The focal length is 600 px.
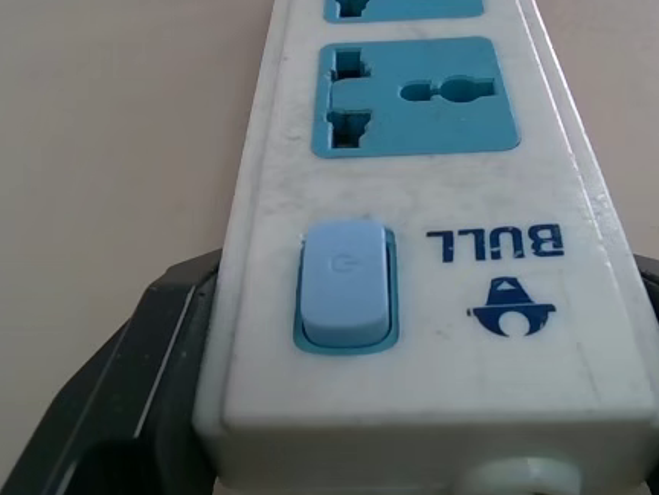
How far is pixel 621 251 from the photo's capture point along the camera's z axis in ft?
0.25

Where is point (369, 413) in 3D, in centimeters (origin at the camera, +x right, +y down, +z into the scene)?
(0.4, 1.8, 6.7)

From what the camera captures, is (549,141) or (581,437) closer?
(581,437)

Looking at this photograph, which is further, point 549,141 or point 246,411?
point 549,141

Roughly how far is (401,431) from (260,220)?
36mm

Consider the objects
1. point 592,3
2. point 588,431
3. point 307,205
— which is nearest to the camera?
point 588,431

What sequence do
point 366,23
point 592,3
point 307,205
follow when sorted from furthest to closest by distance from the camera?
point 592,3
point 366,23
point 307,205

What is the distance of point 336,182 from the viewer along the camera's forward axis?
9.0 cm

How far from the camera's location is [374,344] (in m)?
0.07

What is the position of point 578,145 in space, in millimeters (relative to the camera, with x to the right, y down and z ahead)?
(39, -16, 91)

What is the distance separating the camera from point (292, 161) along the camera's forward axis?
0.10 m

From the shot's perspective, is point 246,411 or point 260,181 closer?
point 246,411

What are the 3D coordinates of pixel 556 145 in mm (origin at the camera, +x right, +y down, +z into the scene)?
(35, -16, 90)

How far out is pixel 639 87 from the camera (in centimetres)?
15.9

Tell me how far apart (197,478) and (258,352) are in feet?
0.05

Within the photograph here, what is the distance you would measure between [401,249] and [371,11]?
0.07 metres

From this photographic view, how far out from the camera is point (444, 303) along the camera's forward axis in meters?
0.07

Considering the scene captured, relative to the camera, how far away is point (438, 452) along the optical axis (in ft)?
0.23

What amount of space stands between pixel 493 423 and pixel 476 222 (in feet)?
0.09

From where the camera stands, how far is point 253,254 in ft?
0.27

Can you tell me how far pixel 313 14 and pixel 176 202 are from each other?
0.179 feet

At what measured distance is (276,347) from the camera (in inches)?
2.85
